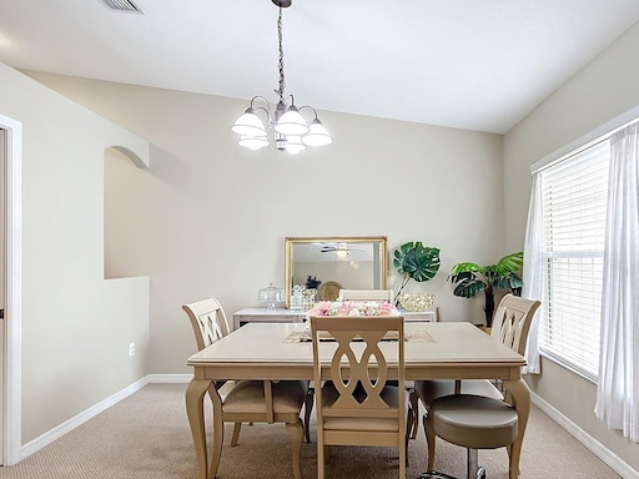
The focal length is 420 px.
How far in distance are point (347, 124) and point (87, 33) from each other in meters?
2.34

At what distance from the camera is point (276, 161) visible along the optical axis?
4.44 m

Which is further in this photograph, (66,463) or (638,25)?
(66,463)

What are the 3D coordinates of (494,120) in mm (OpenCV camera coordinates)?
(1666, -1129, 3906)

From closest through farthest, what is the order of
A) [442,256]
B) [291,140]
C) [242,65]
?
1. [291,140]
2. [242,65]
3. [442,256]

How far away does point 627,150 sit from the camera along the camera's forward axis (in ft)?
7.30

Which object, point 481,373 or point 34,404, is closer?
point 481,373

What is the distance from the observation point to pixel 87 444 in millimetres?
2975

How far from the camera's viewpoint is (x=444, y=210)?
4.32 m

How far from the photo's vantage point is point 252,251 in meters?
4.41

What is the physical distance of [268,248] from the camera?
4.41 metres

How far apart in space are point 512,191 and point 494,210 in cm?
30

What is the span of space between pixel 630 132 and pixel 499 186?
2067 mm

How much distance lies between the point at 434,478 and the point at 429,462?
82mm

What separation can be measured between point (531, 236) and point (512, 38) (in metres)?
1.62

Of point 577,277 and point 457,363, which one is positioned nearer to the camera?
point 457,363

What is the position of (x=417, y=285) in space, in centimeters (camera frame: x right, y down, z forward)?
(103, 47, 431)

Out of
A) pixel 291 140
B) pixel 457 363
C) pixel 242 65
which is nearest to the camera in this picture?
pixel 457 363

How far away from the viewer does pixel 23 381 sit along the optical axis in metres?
2.83

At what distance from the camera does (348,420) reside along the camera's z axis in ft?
6.66

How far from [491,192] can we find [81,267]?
3.82 metres

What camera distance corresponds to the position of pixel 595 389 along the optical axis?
2560 mm

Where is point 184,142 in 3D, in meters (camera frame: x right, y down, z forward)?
(-1.39, -1.00, 4.48)
